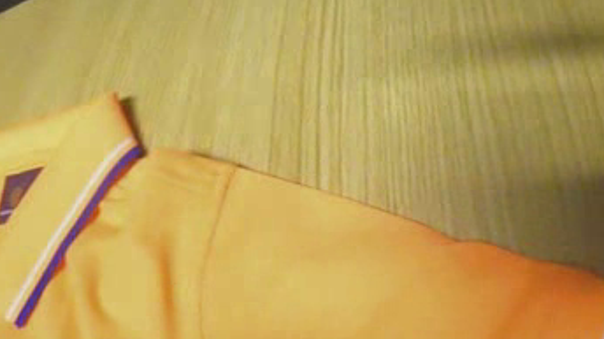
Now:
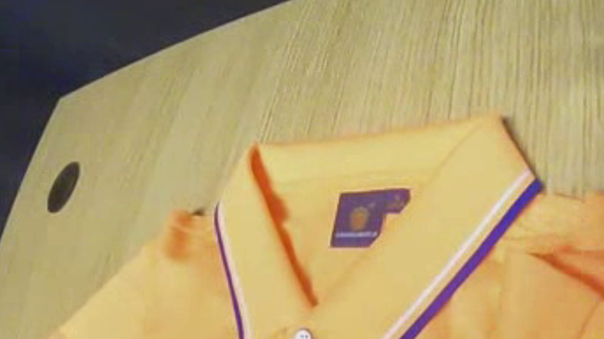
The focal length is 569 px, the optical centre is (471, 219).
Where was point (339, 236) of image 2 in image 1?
[1, 214]
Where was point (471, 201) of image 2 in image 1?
[81, 170]
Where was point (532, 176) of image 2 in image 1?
[133, 144]
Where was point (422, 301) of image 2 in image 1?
[45, 262]
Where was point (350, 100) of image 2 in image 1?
[24, 96]
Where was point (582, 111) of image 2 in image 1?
[182, 84]
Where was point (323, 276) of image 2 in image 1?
out of view
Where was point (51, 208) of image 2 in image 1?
out of view
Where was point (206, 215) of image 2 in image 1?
out of view
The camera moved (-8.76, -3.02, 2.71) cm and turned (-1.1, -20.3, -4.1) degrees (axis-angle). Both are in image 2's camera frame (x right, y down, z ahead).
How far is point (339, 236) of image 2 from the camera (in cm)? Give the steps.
In image 1: (1, 214)
Lens distortion: too large to triangulate
Estimated depth ≈ 25.9 cm
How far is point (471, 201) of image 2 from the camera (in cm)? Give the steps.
In image 1: (81, 170)
Lens distortion: too large to triangulate
Estimated depth ≈ 23.0 cm
